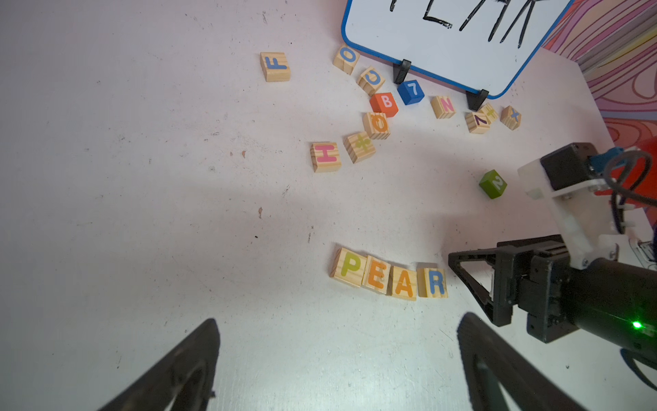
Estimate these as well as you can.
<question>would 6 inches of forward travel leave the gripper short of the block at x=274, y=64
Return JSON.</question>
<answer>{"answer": true}</answer>
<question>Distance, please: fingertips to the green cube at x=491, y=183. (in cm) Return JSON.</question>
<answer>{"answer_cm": 34.8}</answer>
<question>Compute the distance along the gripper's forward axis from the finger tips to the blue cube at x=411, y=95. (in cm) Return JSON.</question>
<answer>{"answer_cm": 30.7}</answer>
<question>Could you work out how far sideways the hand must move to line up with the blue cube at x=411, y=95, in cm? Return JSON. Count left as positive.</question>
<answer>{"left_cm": -12.2}</answer>
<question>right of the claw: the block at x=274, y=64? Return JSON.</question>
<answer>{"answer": false}</answer>
